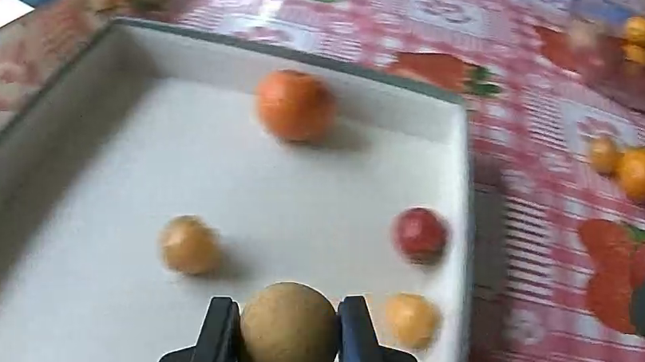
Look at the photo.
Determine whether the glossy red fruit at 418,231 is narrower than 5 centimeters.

Yes.

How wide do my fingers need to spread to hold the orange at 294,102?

About 4.0 centimeters.

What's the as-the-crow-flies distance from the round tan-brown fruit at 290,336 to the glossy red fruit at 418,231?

About 11.5 centimeters.

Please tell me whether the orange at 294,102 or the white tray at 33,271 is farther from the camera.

The orange.

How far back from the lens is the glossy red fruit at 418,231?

About 20.2 centimeters.

